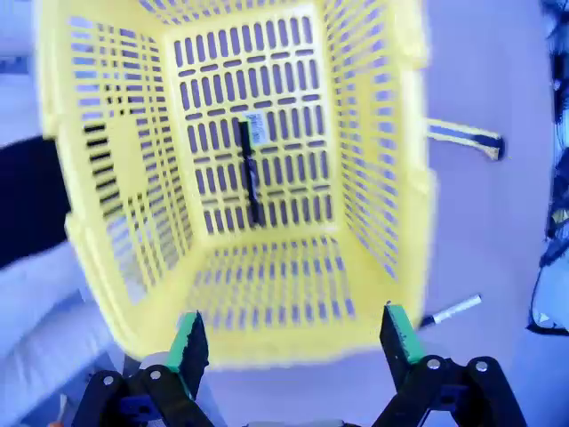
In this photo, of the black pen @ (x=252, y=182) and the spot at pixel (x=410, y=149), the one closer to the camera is the spot at pixel (x=410, y=149).
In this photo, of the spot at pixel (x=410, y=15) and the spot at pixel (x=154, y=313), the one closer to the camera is the spot at pixel (x=410, y=15).
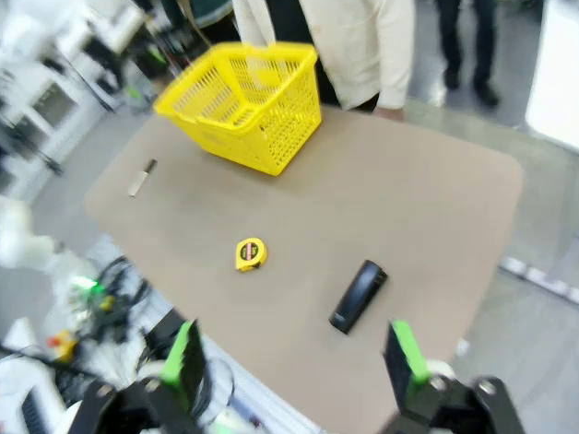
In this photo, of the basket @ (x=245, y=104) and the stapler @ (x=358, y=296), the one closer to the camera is the stapler.
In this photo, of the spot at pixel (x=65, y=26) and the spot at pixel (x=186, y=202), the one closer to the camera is the spot at pixel (x=65, y=26).
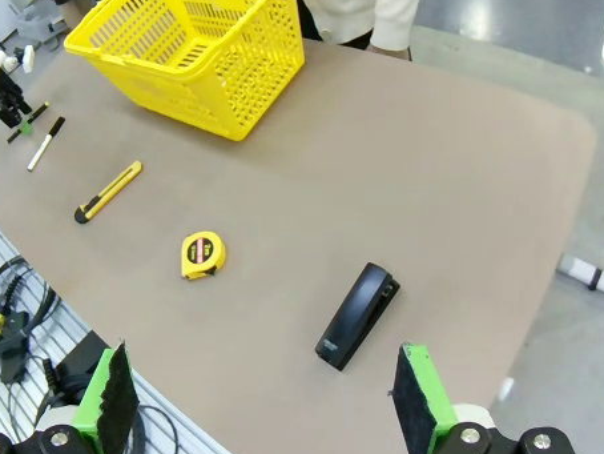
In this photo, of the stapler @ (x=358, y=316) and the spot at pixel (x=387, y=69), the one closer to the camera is the stapler @ (x=358, y=316).
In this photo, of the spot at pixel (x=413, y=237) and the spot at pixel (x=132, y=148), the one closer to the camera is the spot at pixel (x=413, y=237).
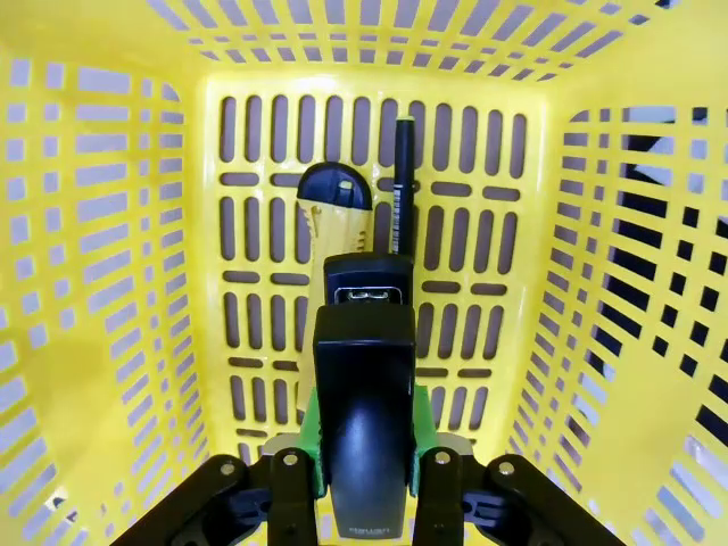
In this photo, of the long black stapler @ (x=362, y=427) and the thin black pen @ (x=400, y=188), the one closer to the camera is the long black stapler.
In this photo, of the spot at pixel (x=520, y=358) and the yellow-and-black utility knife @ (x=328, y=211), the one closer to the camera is the yellow-and-black utility knife @ (x=328, y=211).
